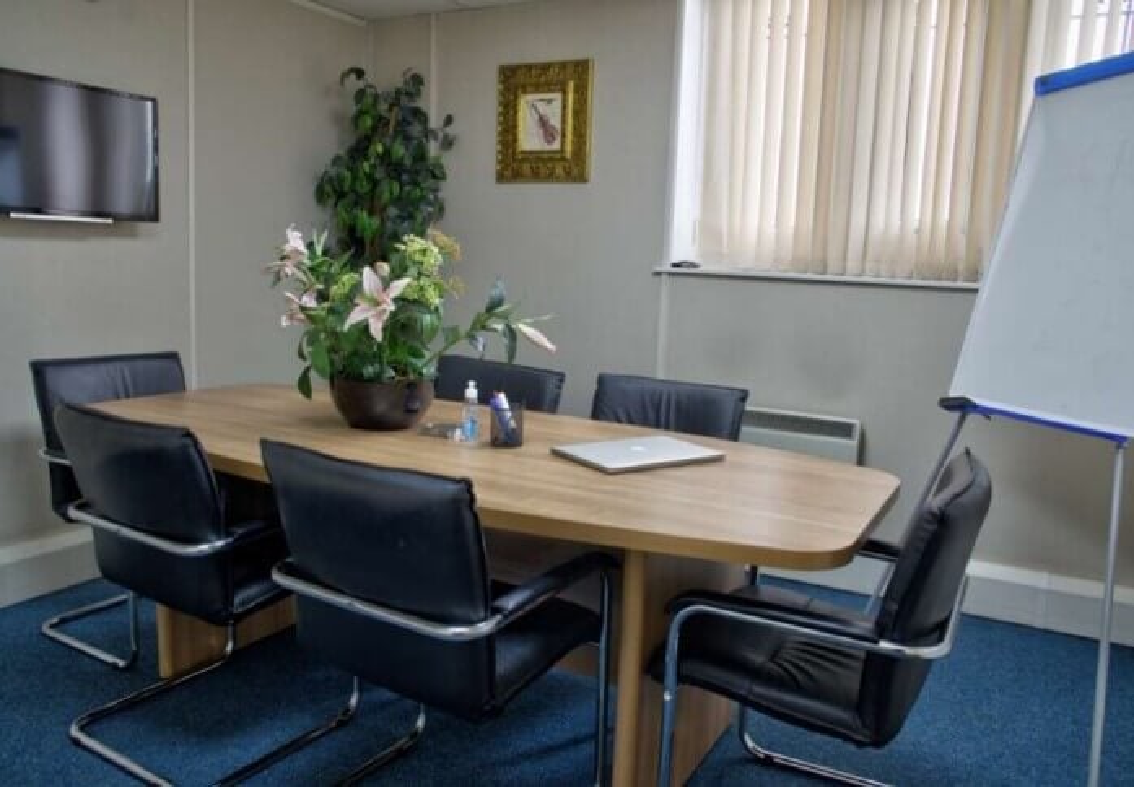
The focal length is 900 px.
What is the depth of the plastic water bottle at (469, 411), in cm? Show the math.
Endpoints: (470, 380), (469, 442)
Actual size ≈ 17.1 cm
Size in the image = √((470 − 469)² + (442 − 380)²) = 62 px
Depth = focal length × actual size ÷ size in the image = 900 × 17.1 ÷ 62 = 248.2 cm
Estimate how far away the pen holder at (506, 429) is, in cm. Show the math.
Endpoints: (511, 405), (511, 448)
Actual size ≈ 11.3 cm
Size in the image = 448 − 405 = 43 px
Depth = focal length × actual size ÷ size in the image = 900 × 11.3 ÷ 43 = 236.5 cm
